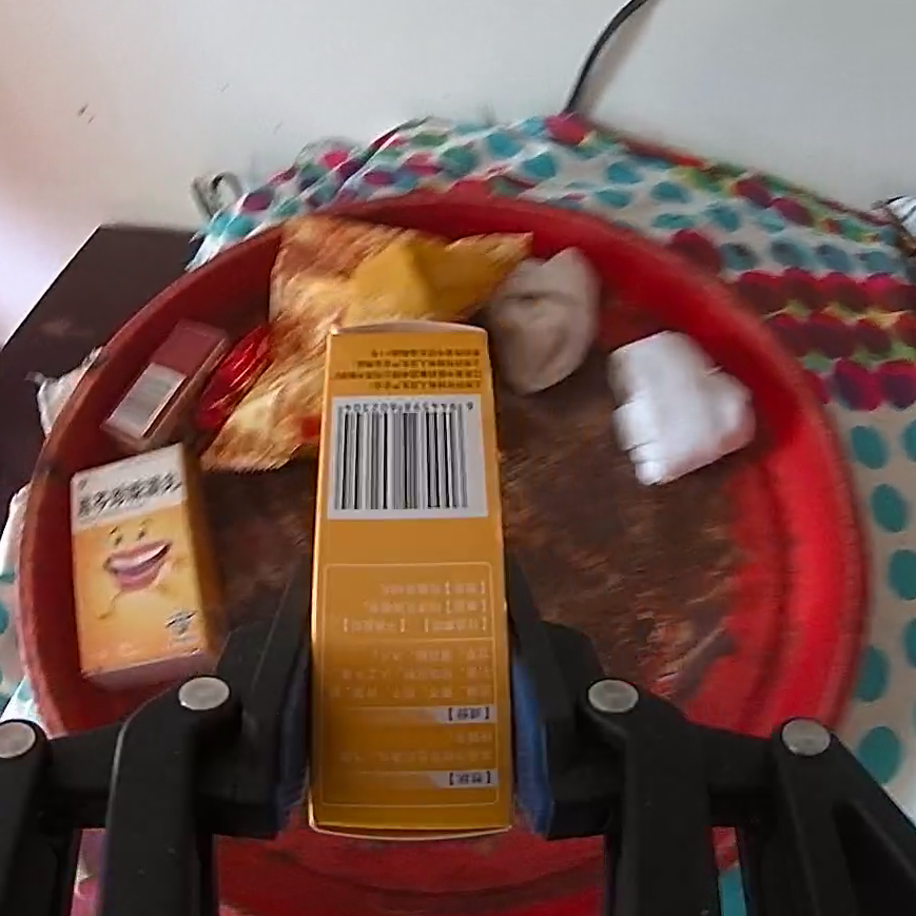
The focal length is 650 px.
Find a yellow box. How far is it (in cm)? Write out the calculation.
Location: (408, 566)
Endpoints: (314, 579), (503, 579)
Apparent span = 503 - 314 = 189 px
Physical span ≈ 2.9 cm
Depth = focal length * physical span / apparent span = 650 * 2.9 / 189 = 10.0 cm
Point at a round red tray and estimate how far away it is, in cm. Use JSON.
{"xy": [490, 904], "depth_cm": 16.4}
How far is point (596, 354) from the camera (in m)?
0.295
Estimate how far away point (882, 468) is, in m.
0.245
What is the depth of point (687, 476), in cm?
25.4
